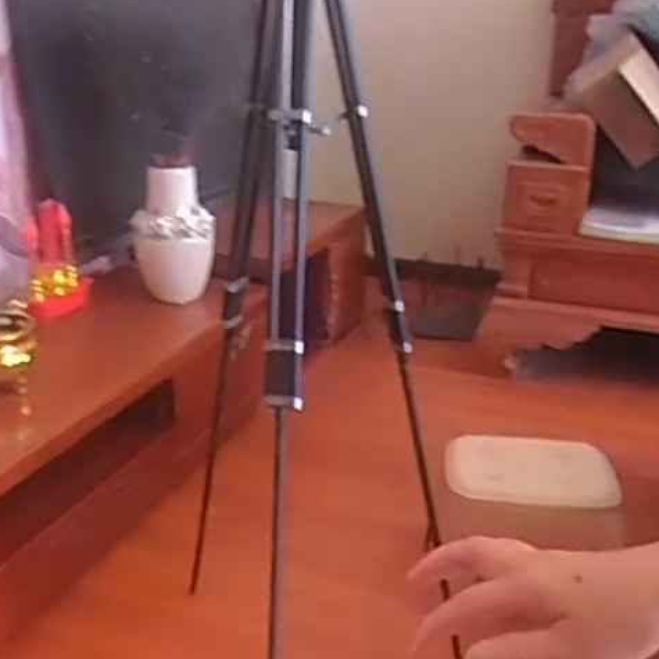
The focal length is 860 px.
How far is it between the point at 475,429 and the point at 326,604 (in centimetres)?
88.4

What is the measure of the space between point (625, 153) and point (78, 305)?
1550 millimetres

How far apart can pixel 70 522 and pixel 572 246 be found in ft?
4.82

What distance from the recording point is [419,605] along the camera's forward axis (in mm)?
1398

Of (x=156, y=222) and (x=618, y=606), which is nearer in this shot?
(x=618, y=606)

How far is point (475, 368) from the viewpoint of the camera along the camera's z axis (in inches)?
92.28

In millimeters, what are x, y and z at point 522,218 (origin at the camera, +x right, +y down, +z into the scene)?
(510, -295, 2280)

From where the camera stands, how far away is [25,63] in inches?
72.06

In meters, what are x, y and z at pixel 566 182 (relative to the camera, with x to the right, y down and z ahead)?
(0.613, -0.381, 2.231)

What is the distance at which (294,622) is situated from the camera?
1.33 meters

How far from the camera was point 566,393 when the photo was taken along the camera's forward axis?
2288 mm

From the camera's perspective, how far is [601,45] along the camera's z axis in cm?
264.4

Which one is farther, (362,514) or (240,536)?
(362,514)

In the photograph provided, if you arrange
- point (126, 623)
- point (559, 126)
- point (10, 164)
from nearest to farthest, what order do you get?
point (126, 623) → point (10, 164) → point (559, 126)

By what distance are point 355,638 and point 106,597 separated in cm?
45.5

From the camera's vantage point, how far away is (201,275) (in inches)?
77.02

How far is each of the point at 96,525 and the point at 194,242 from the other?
64.8 centimetres

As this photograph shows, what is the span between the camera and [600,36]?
103.79 inches

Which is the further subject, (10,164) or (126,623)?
(10,164)

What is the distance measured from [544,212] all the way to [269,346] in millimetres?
1553

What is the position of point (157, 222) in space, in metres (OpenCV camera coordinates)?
(-0.375, -0.233, 1.852)

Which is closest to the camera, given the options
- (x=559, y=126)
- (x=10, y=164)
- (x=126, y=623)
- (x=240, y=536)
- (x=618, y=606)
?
(x=618, y=606)

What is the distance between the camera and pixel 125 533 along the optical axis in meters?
1.58
